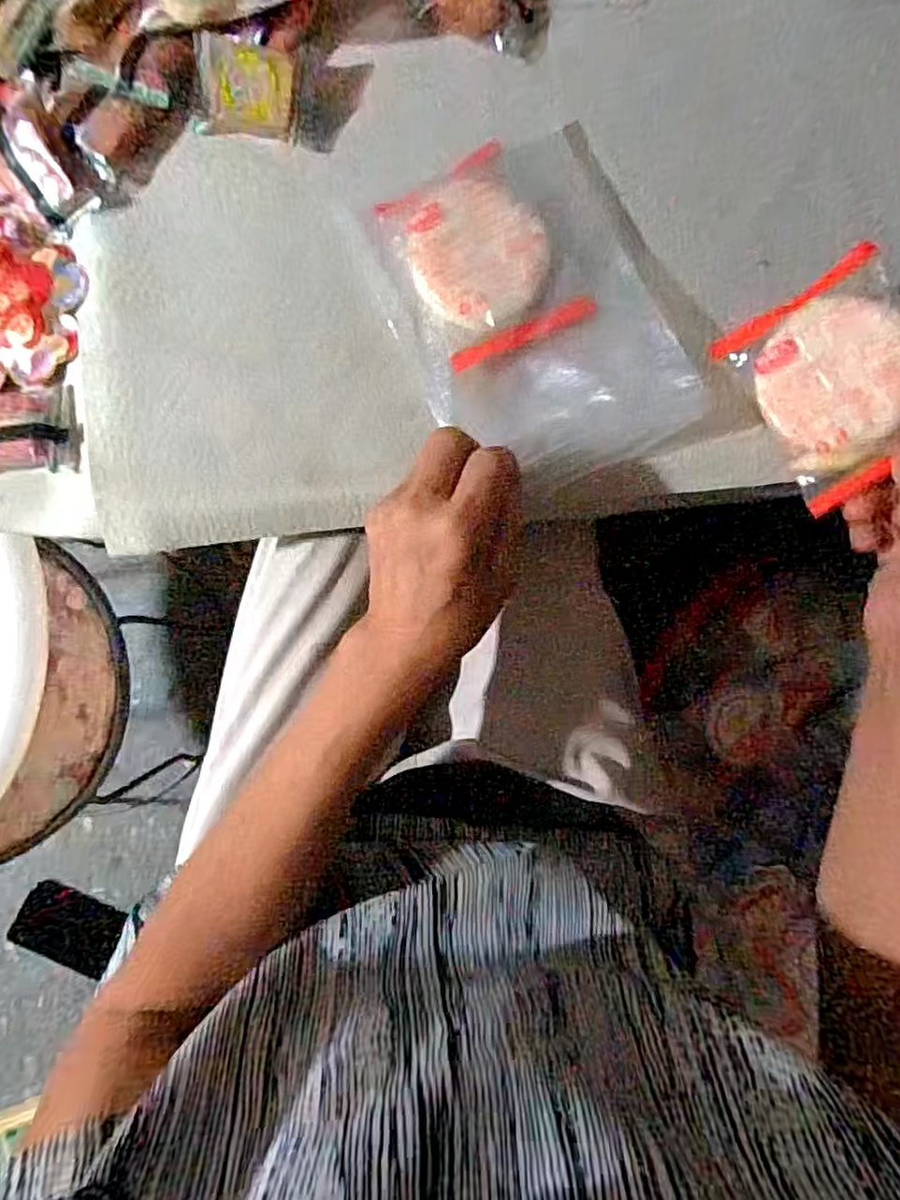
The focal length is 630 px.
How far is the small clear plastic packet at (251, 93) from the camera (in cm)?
34.6
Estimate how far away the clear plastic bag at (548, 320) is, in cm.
34.8
